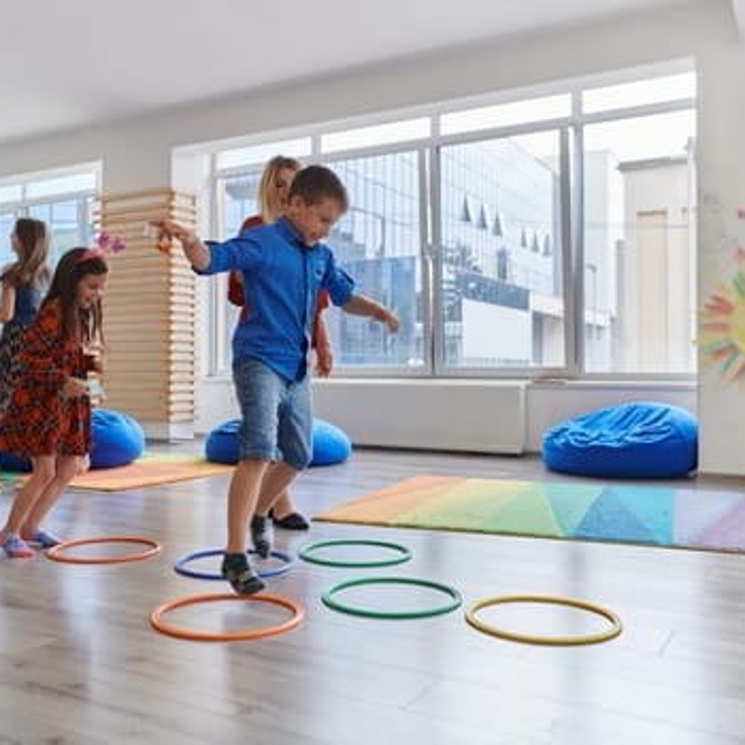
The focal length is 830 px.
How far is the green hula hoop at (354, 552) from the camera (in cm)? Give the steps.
Edge pixels: (297, 554), (412, 554)
Real span ≈ 35.3 cm
Apparent span = 412 − 297 = 115 px
Distance = focal length × real span / apparent span = 830 × 35.3 / 115 = 254.8 cm
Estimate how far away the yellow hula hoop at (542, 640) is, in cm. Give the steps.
Edge pixels: (464, 620), (621, 620)
Real span ≈ 33.5 cm
Apparent span = 621 − 464 = 157 px
Distance = focal length × real span / apparent span = 830 × 33.5 / 157 = 177.1 cm
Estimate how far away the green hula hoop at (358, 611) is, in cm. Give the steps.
Edge pixels: (321, 598), (462, 598)
Real span ≈ 34.4 cm
Apparent span = 462 − 321 = 141 px
Distance = focal length × real span / apparent span = 830 × 34.4 / 141 = 202.5 cm
